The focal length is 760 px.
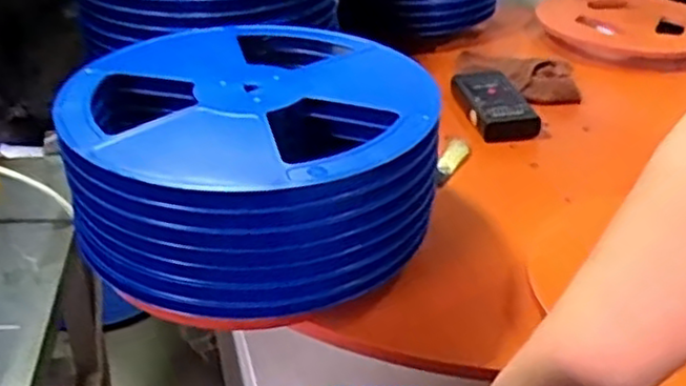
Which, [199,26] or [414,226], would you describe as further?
[199,26]

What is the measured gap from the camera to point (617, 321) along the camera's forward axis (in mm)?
376

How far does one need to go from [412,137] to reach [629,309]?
0.253 m

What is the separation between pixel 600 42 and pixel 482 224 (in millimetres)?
546

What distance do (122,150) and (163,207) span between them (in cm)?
5.6

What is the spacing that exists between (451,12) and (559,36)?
0.195m

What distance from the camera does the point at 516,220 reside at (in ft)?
2.438

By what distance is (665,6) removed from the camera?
1.173 metres

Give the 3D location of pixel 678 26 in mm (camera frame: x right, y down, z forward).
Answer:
(502, -249, 1144)

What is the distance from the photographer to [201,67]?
0.694 metres

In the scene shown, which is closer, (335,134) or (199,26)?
(335,134)

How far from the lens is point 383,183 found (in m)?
0.572

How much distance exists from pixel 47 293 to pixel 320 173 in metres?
0.353

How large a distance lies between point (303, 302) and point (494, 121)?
412mm

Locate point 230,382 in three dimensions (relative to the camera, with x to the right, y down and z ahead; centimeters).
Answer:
(-17.2, 28.9, 116.4)

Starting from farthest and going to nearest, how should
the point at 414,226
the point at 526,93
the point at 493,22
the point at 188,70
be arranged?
the point at 493,22, the point at 526,93, the point at 188,70, the point at 414,226

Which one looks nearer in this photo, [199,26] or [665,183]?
[665,183]

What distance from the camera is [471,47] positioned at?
3.731ft

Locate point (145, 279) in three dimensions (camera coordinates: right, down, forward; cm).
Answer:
(-15.3, 6.7, 59.0)

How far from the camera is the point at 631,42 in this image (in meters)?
1.144

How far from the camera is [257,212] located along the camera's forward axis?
1.767 feet

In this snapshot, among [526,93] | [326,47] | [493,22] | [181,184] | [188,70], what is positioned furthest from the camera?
[493,22]

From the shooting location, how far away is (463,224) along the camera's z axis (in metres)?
0.760
